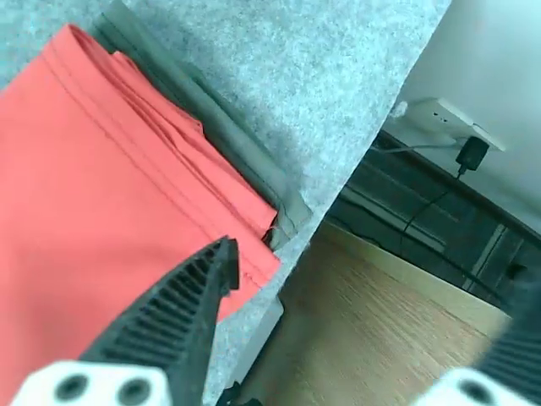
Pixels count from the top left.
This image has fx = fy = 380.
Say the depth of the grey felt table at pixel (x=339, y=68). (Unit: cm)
approximately 22.1 cm
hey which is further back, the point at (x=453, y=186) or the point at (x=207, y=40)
the point at (x=453, y=186)
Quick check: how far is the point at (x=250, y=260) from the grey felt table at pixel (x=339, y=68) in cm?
approximately 12.0 cm
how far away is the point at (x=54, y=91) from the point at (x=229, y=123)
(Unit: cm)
approximately 8.4 cm
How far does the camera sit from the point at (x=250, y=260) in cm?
approximately 20.1 cm
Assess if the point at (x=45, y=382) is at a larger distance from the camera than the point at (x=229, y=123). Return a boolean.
false
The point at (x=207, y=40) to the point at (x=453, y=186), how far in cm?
approximately 95.4 cm
